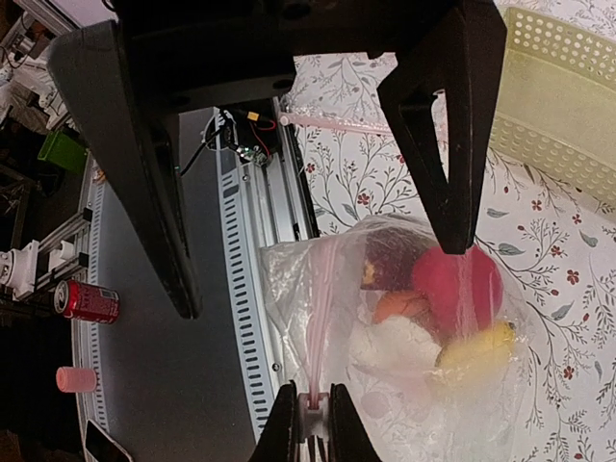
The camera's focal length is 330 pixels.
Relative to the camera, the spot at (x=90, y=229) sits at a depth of 63.2 centimeters.
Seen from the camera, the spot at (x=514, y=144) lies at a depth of 31.7 centimeters.
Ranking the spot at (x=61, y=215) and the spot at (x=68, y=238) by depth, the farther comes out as the spot at (x=61, y=215).
